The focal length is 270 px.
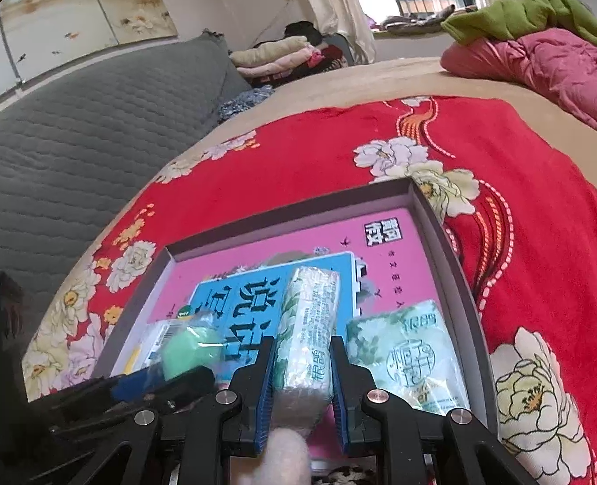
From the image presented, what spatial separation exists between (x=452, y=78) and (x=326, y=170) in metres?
0.690

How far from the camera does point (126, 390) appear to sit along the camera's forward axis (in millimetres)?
139

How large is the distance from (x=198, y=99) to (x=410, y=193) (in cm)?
122.9

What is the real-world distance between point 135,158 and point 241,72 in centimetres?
114.3

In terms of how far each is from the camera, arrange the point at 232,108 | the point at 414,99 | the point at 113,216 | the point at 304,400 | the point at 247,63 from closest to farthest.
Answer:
the point at 304,400
the point at 414,99
the point at 113,216
the point at 232,108
the point at 247,63

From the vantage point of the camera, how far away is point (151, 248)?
38.0 centimetres

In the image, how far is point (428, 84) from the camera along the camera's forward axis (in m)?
0.643

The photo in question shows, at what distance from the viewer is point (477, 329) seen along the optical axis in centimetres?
10.5

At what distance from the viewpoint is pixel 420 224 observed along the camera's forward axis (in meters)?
0.211

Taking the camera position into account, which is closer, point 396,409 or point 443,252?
point 396,409

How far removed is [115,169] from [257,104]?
792mm

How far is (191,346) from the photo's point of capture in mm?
155

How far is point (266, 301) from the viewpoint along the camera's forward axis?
0.217 metres

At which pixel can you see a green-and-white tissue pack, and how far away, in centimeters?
(309, 325), 10.7 centimeters

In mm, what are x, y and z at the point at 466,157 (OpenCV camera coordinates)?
(200, -109, 273)

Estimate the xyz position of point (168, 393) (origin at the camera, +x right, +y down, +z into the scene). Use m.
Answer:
(-0.071, 0.078, 0.117)

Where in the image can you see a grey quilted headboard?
(66, 139)

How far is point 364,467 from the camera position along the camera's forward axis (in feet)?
0.236

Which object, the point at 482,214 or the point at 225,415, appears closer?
the point at 225,415
